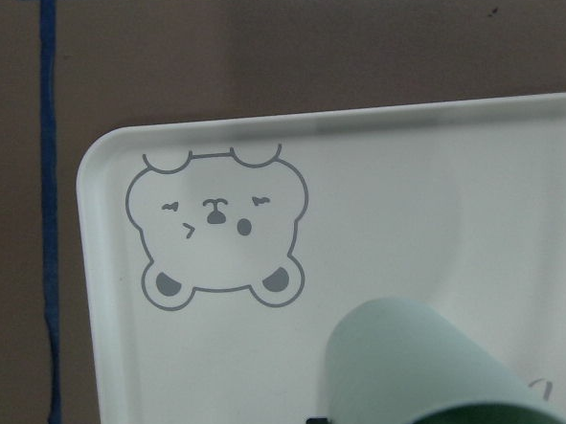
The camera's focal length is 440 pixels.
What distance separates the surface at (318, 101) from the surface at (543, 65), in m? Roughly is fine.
It's about 0.11 m.

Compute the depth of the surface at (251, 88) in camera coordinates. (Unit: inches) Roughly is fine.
Somewhere near 9 in.

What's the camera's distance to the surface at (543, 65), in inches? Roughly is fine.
Close to 9 in.

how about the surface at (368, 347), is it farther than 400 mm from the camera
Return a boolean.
False

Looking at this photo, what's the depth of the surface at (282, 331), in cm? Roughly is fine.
About 25 cm.

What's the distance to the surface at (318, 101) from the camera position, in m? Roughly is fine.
It's roughly 0.23 m from the lens.

